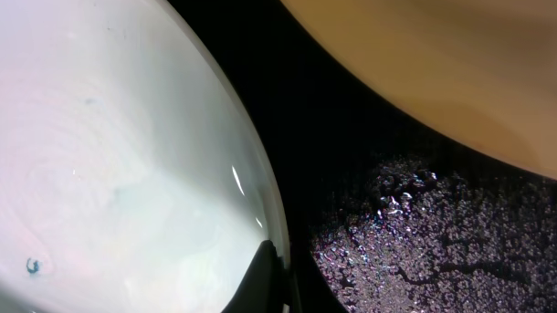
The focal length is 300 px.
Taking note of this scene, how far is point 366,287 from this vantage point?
0.346 feet

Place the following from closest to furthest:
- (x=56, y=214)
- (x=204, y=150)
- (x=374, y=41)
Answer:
(x=374, y=41)
(x=204, y=150)
(x=56, y=214)

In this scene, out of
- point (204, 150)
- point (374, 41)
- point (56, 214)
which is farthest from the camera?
point (56, 214)

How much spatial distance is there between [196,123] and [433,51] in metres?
0.06

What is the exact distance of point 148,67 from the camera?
82 millimetres

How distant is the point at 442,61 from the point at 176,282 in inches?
4.53

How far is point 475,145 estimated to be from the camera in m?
0.08

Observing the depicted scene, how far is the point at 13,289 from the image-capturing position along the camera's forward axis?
13.6 centimetres

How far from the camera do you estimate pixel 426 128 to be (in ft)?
0.26

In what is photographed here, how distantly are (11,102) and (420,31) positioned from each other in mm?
126

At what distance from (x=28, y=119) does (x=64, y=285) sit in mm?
76

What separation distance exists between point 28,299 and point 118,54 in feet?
0.43

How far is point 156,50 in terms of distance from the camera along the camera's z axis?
0.259ft

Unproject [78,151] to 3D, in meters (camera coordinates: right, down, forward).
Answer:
(-0.069, -0.002, 0.100)

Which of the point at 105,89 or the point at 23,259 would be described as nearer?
the point at 105,89

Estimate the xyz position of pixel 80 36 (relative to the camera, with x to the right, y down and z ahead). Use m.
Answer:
(-0.055, -0.033, 0.081)

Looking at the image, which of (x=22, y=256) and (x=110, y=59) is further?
(x=22, y=256)

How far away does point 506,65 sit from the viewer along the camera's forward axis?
0.07 metres

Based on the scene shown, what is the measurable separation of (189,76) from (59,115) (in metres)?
0.05

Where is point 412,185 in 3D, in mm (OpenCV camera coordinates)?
(39, 9, 87)

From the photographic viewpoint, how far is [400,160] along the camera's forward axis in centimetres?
8.4

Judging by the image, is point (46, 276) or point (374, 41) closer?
point (374, 41)

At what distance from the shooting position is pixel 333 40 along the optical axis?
0.231 ft
